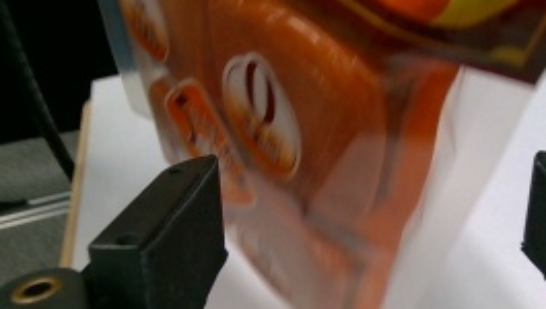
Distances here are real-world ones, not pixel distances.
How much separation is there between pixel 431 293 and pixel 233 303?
11.0 centimetres

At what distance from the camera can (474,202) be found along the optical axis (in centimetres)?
27.4

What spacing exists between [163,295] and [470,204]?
0.804 ft

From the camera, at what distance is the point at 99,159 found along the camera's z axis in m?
0.372

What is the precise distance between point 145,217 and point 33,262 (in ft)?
4.227

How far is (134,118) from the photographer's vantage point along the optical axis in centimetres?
41.0

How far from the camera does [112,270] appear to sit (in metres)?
0.071

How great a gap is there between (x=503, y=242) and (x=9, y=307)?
26.1 centimetres

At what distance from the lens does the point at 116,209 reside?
1.071 ft

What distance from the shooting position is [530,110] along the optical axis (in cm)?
35.1

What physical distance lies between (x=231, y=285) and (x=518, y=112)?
0.256 metres

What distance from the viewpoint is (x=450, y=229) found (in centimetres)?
26.2

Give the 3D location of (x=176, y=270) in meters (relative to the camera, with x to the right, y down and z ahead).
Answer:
(-0.016, 0.020, 0.080)

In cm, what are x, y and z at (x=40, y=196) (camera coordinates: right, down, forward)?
(-64.8, 11.9, 136.4)

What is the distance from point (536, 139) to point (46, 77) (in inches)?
51.84

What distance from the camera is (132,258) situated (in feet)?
0.229

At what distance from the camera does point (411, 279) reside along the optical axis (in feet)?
0.792

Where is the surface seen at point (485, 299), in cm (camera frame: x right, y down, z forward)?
(11.5, 7.9, 23.0)
